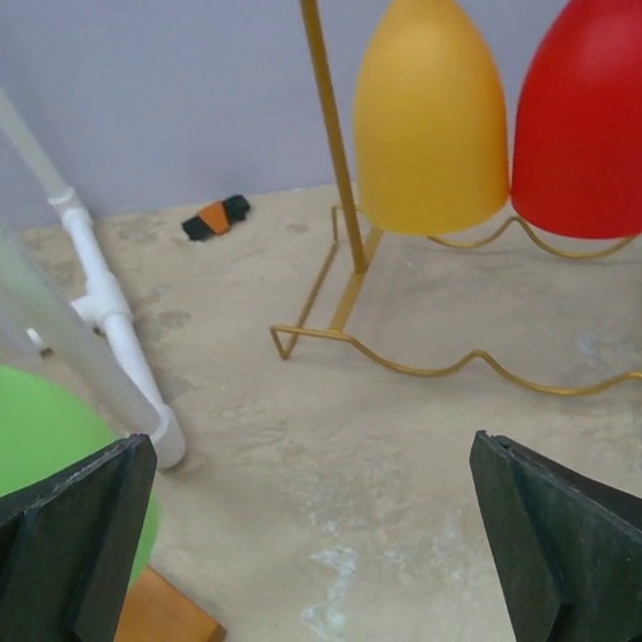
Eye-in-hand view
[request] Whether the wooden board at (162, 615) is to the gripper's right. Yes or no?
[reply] no
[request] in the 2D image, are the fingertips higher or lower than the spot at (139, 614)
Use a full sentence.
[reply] In the 2D image, the fingertips appear higher than the spot at (139, 614).
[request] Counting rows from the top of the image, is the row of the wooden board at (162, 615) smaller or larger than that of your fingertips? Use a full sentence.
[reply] The row number is larger for the wooden board at (162, 615).
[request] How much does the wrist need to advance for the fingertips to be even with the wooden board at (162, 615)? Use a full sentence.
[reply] Depth-wise, along the approach, the wooden board at (162, 615) lies in front of the fingers by 0.039 meters.
